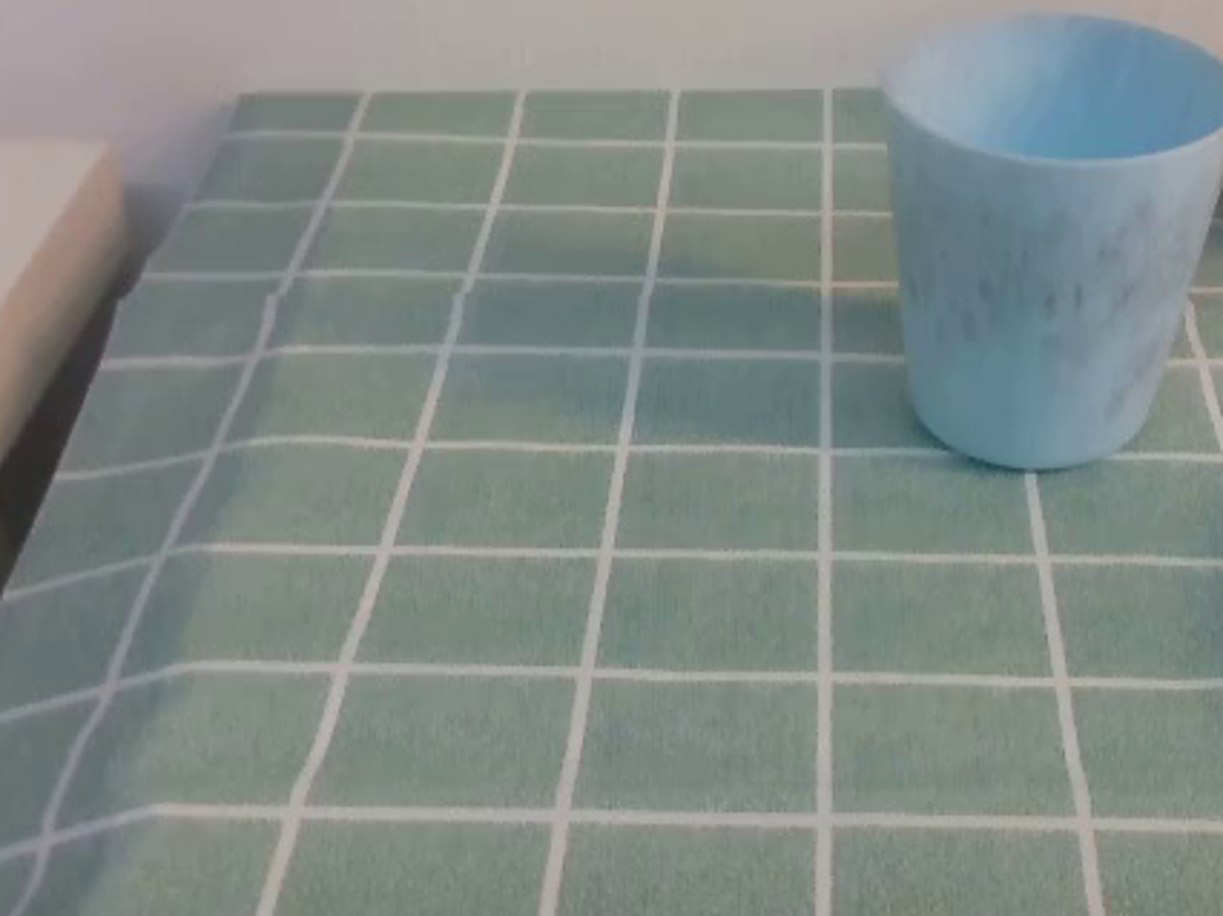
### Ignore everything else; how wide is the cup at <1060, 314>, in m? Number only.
0.070

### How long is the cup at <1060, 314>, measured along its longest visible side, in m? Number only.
0.108

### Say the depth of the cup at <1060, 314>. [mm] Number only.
393

